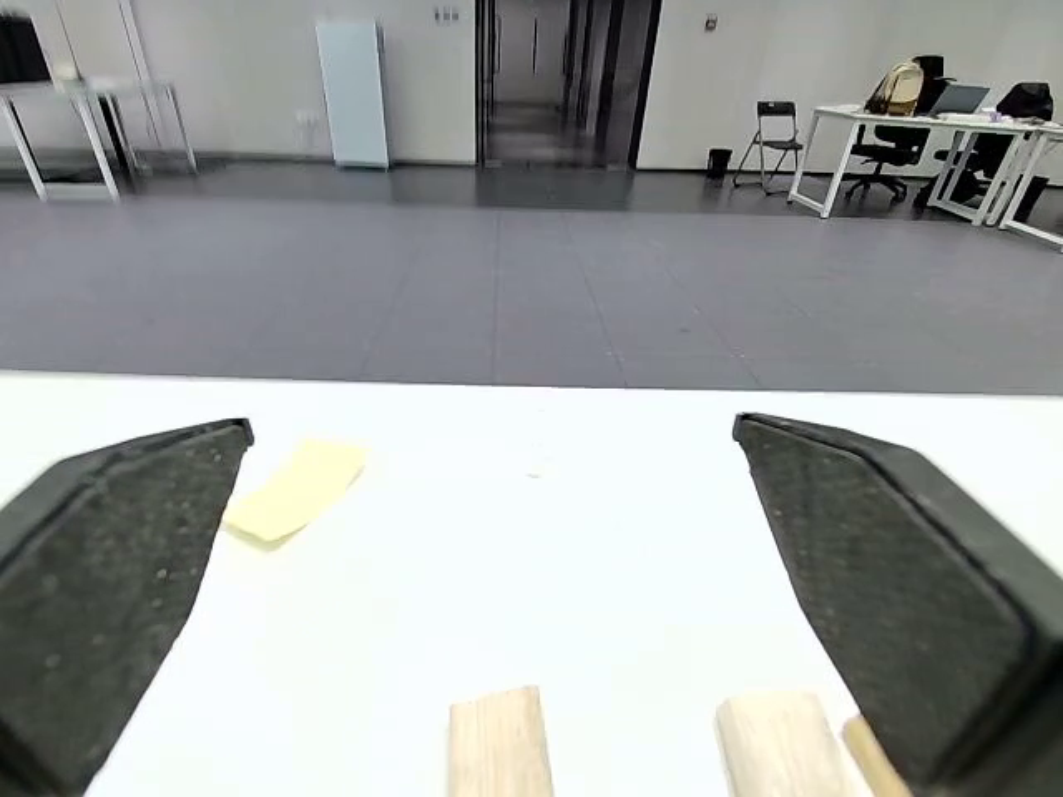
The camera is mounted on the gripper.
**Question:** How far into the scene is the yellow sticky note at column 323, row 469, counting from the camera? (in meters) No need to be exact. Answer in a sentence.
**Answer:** The range from the camera to the yellow sticky note at column 323, row 469 is 0.33 meters.

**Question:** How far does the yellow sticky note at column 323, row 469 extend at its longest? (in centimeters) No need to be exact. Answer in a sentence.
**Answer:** Lengthwise, the yellow sticky note at column 323, row 469 comes in at around 9 centimeters.

